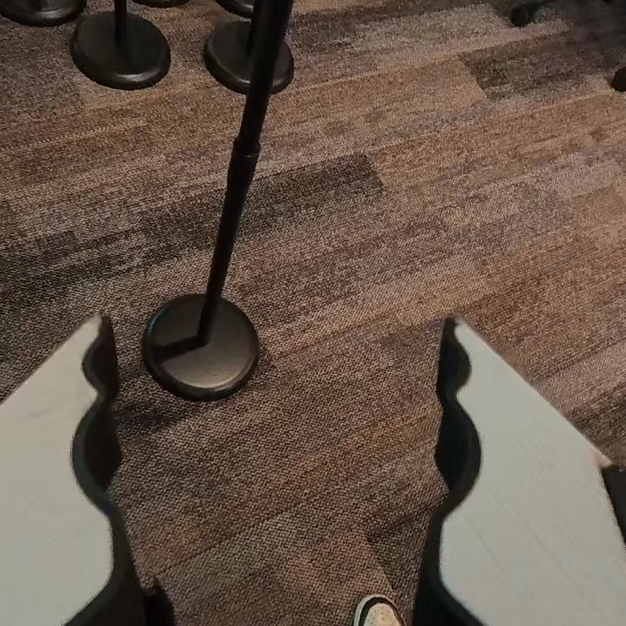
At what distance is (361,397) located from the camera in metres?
1.296

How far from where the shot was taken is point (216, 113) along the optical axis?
62.02 inches

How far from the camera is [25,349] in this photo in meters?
1.154

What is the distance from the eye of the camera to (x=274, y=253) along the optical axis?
1.416 metres

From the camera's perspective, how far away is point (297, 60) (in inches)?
68.69

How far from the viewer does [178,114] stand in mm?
1540

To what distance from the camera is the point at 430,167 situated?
168.0 cm

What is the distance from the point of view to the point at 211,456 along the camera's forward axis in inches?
45.20
